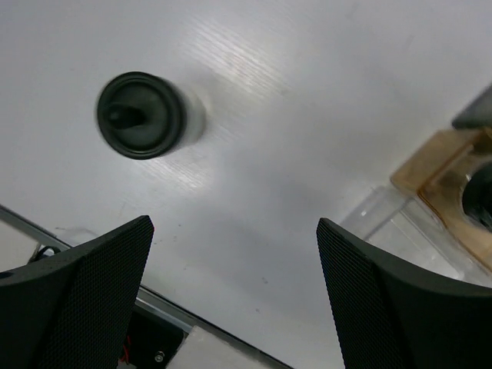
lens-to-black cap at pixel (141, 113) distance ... 7.7 inches
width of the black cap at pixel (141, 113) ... 2.3 inches
